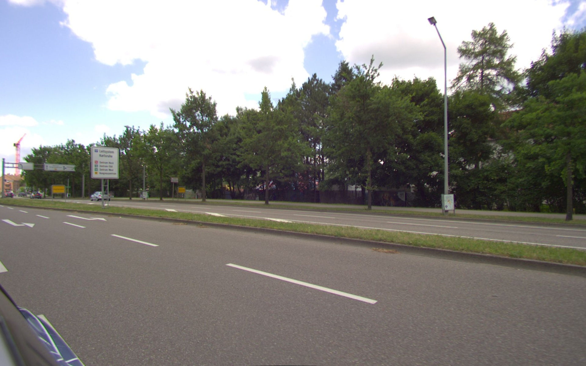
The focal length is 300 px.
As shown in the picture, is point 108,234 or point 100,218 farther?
point 100,218

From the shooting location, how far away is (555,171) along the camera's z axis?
59.0 feet

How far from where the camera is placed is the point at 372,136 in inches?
794

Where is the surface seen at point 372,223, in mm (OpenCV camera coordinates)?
(3801, 1807, 13782)

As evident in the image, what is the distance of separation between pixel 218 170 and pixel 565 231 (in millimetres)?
39219

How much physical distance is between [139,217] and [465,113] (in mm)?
23367

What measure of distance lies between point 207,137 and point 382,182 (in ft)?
63.5

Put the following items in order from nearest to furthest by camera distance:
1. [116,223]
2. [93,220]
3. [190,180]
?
1. [116,223]
2. [93,220]
3. [190,180]

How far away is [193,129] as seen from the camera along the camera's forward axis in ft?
108

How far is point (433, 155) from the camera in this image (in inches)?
895

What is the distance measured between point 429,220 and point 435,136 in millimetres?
9185

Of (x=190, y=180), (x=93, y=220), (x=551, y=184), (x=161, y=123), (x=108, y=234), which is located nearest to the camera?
(x=108, y=234)

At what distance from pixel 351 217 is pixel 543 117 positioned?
11621mm

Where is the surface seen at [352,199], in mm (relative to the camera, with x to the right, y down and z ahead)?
(7421, 1955, 35272)

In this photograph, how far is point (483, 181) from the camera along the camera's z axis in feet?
78.0

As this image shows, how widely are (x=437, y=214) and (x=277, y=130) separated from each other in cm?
1280

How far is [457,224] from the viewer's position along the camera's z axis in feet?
44.3

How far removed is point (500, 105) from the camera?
89.1 ft

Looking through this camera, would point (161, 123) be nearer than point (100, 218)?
No

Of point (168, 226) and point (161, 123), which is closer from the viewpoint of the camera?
point (168, 226)

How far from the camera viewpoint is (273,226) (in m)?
9.55

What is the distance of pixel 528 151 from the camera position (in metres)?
19.9

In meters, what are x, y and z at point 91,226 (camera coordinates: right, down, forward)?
(-7.89, 1.75, 12.21)
